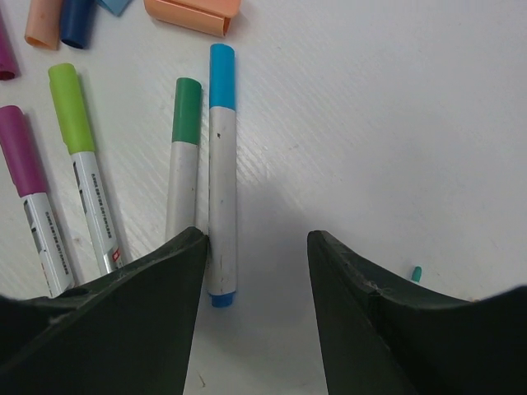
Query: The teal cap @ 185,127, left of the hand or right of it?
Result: left
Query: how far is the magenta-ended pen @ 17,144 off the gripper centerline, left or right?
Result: 10.9 centimeters to the left
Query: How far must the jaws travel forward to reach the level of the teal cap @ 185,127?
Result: 3.7 centimeters
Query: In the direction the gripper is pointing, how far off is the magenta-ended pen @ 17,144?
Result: 2.9 centimeters
